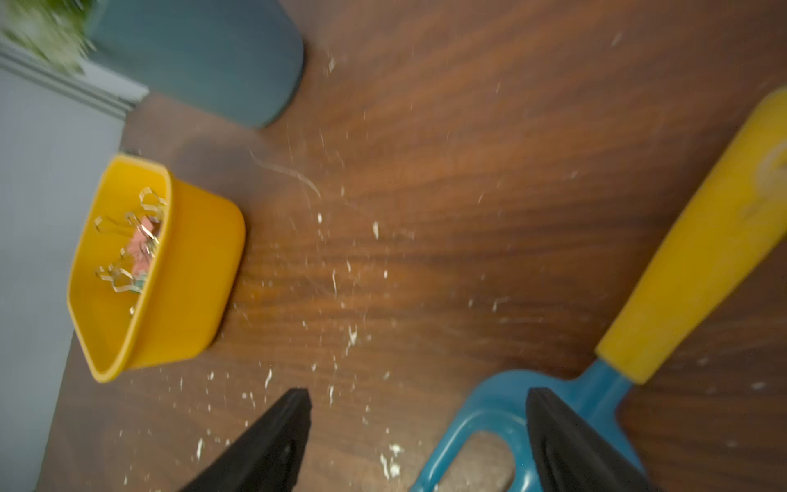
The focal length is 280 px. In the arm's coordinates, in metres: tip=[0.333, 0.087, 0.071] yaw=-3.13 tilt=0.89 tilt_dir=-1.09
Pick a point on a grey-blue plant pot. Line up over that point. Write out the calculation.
Grey-blue plant pot: at (217, 53)
Where the gripper would land: (458, 386)
Offset right in the picture ≈ -0.152 m
Offset up in the picture ≈ 0.212 m
Picture right, in the arm's axes = (cos(yaw), sin(yaw)) = (cos(-3.13), sin(-3.13)) = (-1.000, -0.012)
Picture up, in the arm's axes = (-sin(yaw), cos(yaw)) = (0.012, -1.000)
Move = offset right * picture right + offset up * picture up = -0.152 * (-1.000, -0.012) + 0.212 * (0.012, -1.000) = (0.155, -0.210) m
New position = tip + move = (0.333, 0.087) + (0.155, -0.210) = (0.488, -0.123) m
Distance to move = sqrt(0.155^2 + (-0.210)^2) = 0.261 m
Lined up already (within 0.02 m)? 0.261 >= 0.02, so no
